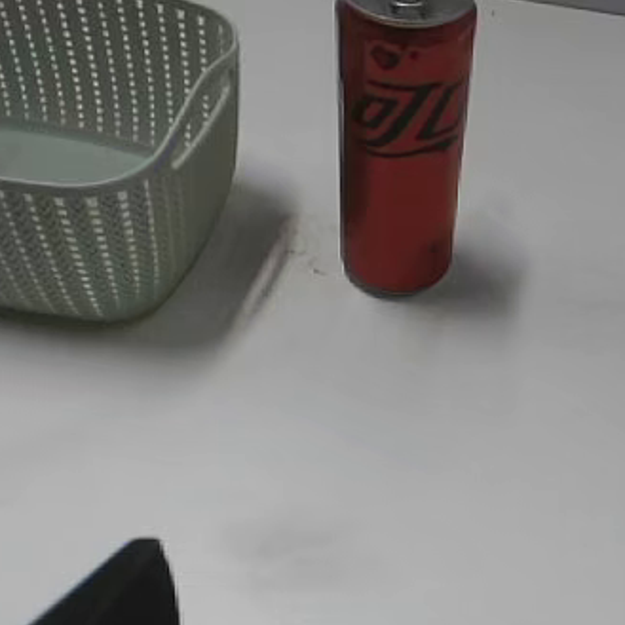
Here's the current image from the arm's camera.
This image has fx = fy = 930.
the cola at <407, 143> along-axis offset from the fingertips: 292 mm
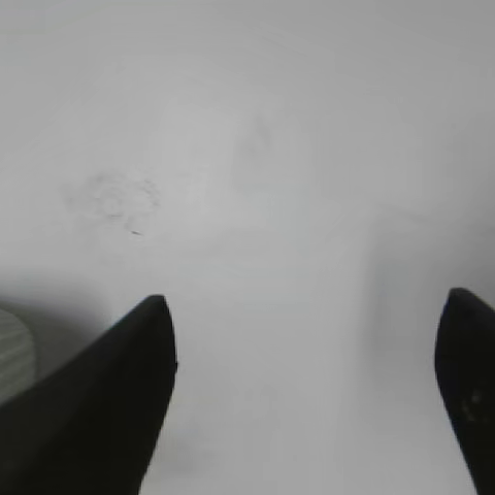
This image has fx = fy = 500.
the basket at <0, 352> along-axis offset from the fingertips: 176 mm
